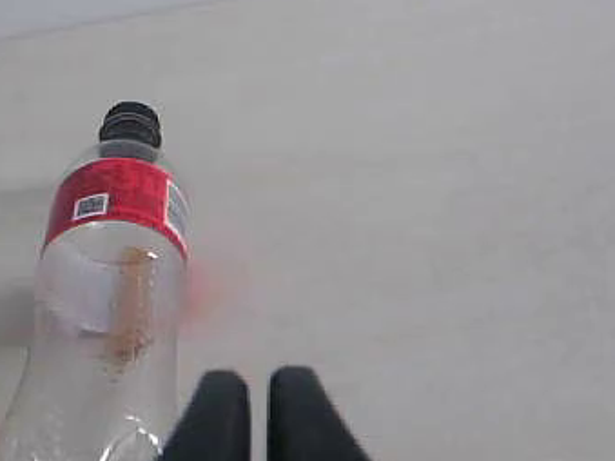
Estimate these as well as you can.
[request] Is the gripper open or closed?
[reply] Nearly closed, with a small gap.
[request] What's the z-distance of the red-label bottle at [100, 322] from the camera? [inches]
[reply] Around 14.3 in
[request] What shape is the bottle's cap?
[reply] The cap is round, like a short cylinder.
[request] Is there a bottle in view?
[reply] Yes, there is a bottle in view.
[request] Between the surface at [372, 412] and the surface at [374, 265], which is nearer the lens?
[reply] The surface at [372, 412]
